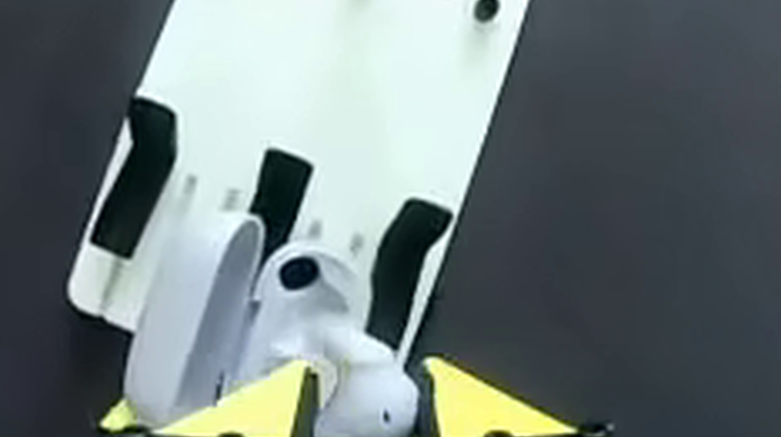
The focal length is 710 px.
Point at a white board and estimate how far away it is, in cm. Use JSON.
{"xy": [292, 55], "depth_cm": 32.6}
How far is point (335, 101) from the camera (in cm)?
32.6
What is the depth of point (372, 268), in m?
0.318
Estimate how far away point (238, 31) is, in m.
0.325
